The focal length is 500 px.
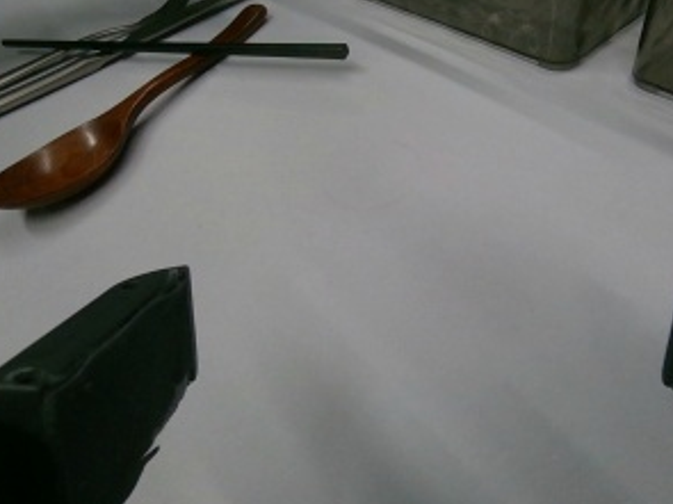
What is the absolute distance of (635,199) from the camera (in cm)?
15.5

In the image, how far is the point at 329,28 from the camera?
276 mm

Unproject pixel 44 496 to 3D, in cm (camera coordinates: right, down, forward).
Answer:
(-3.1, 2.6, 5.6)

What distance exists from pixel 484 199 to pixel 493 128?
39 millimetres

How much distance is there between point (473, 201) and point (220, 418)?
0.350 feet

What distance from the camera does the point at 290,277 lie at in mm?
168

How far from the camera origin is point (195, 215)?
199 mm

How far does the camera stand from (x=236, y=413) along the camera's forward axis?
0.464 feet

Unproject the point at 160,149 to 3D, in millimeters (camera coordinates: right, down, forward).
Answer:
(-80, -47, 234)

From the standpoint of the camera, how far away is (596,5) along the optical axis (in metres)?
0.194

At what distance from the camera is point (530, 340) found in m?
0.133

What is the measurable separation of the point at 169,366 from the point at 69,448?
0.81 inches

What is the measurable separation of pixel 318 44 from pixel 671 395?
207 mm

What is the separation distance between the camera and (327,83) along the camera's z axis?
0.240 meters

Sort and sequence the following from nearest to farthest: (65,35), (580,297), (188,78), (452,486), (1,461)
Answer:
(1,461)
(452,486)
(580,297)
(188,78)
(65,35)

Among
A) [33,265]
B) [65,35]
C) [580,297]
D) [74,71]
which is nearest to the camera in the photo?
[580,297]

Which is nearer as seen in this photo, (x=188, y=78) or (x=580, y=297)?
(x=580, y=297)

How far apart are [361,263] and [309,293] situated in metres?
0.020

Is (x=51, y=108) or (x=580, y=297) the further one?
(x=51, y=108)

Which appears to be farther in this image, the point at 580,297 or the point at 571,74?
the point at 571,74

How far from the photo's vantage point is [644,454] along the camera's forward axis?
109 mm

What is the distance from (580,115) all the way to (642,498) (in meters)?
0.139

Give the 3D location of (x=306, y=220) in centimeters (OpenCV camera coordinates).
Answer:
(-1.0, -1.2, 18.4)
